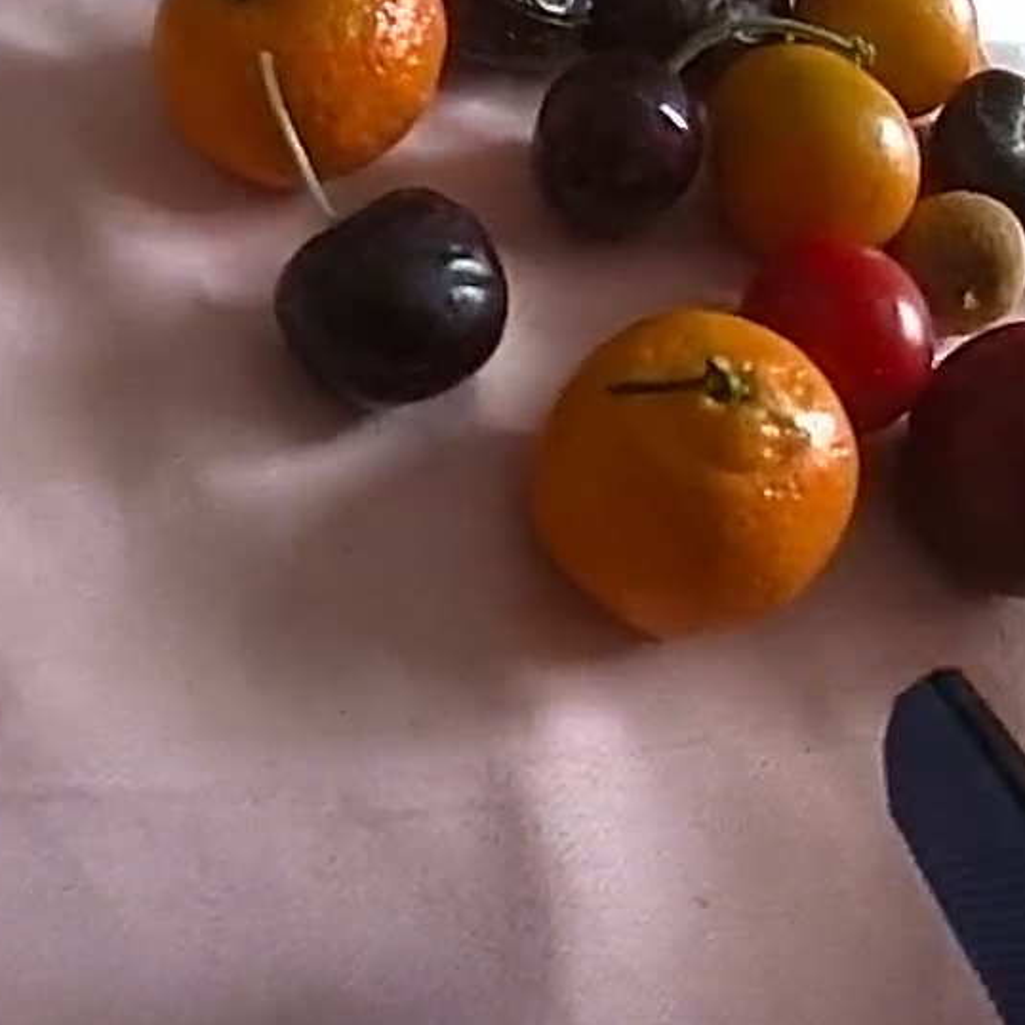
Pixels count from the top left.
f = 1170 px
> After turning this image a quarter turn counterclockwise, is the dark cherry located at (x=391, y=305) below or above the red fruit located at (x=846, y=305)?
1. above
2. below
2. below
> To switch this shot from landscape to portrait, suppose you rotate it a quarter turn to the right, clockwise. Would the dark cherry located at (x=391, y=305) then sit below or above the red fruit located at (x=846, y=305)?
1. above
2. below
1. above
